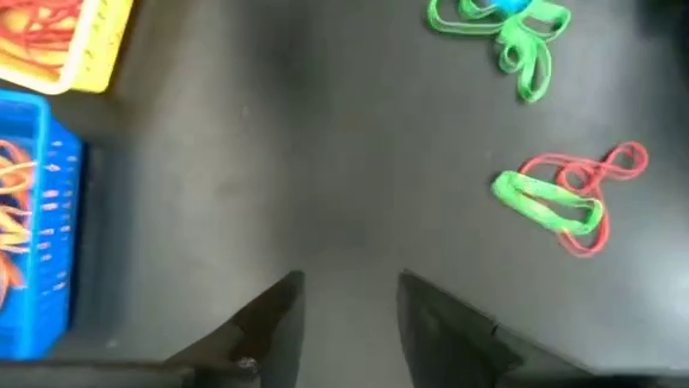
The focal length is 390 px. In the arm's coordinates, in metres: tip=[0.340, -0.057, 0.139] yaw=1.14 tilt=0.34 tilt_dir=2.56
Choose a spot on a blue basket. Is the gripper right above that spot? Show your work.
Blue basket: at (7, 114)
Spot straight below the gripper: (316, 243)
Gap right in the picture ≈ -0.174 m
Gap up in the picture ≈ 0.076 m
Picture right, in the arm's axes = (cos(yaw), sin(yaw)) = (cos(1.14), sin(1.14)) = (0.418, 0.909)
Picture up, in the arm's axes = (-sin(yaw), cos(yaw)) = (-0.909, 0.418)
Move = gap right * picture right + gap up * picture up = -0.174 * (0.418, 0.909) + 0.076 * (-0.909, 0.418) = (-0.142, -0.126) m
Target = tip + move = (0.340, -0.057) + (-0.142, -0.126) = (0.198, -0.183) m
Length of the move = sqrt((-0.142)^2 + (-0.126)^2) = 0.190 m
Lined up (within 0.02 m)? 0.190 >= 0.02, so no
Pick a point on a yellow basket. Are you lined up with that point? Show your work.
Yellow basket: at (89, 57)
Spot straight below the gripper: (316, 243)
Gap right in the picture ≈ -0.122 m
Gap up in the picture ≈ 0.103 m
Picture right, in the arm's axes = (cos(yaw), sin(yaw)) = (cos(1.14), sin(1.14)) = (0.418, 0.909)
Picture up, in the arm's axes = (-sin(yaw), cos(yaw)) = (-0.909, 0.418)
Move = gap right * picture right + gap up * picture up = -0.122 * (0.418, 0.909) + 0.103 * (-0.909, 0.418) = (-0.145, -0.068) m
Target = tip + move = (0.340, -0.057) + (-0.145, -0.068) = (0.195, -0.125) m
Length of the move = sqrt((-0.145)^2 + (-0.068)^2) = 0.160 m
Lined up (within 0.02 m)? 0.160 >= 0.02, so no
